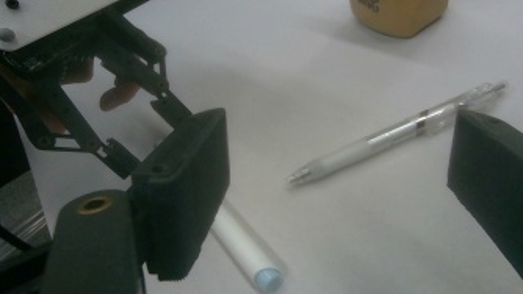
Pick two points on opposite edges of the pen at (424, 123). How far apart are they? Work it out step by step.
Actual size ~ 14.6 cm
Endpoints: (290, 184), (503, 88)
Size in pixels = sqrt((503 - 290)**2 + (184 - 88)**2) = 234 px
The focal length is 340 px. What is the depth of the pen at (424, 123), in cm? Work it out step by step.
Depth = focal length * actual size / size in pixels = 340 * 14.6 / 234 = 21.2 cm
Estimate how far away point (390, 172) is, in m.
0.20
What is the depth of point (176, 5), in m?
0.47
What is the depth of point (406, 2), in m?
0.26
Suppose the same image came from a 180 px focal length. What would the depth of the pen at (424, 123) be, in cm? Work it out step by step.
Depth = focal length * actual size / size in pixels = 180 * 14.6 / 234 = 11.2 cm
